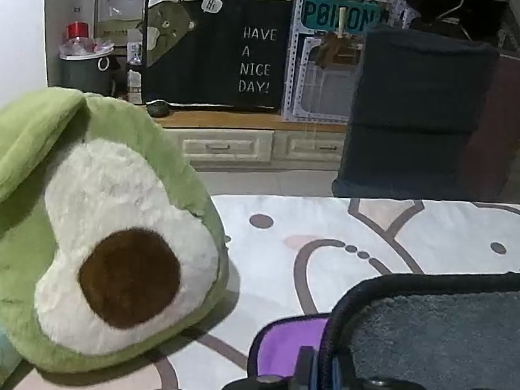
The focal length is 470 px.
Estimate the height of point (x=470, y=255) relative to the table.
0.0 cm
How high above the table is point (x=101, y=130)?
14.1 cm
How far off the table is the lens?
27.6 cm
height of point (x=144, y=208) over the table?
10.0 cm
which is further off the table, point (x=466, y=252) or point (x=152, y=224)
point (x=152, y=224)
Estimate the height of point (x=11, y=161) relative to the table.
14.7 cm
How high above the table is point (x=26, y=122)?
16.0 cm
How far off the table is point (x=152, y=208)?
9.8 cm
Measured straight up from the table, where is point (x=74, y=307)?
6.7 cm
